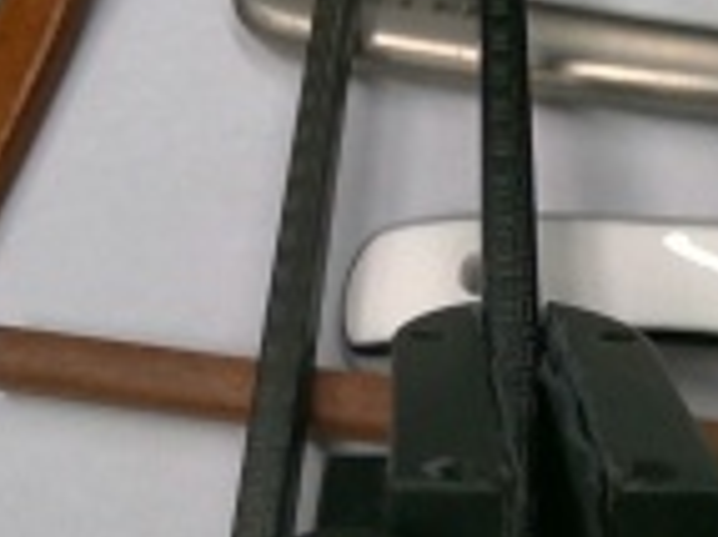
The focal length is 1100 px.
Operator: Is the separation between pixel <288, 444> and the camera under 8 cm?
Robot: nope
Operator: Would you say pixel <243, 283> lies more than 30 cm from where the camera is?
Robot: nope
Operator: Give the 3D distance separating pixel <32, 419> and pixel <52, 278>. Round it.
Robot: 2 cm
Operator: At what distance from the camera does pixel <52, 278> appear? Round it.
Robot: 15 cm
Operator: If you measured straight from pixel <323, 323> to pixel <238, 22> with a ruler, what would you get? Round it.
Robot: 5 cm
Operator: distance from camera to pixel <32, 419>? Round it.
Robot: 14 cm
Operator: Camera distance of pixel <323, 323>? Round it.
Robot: 14 cm
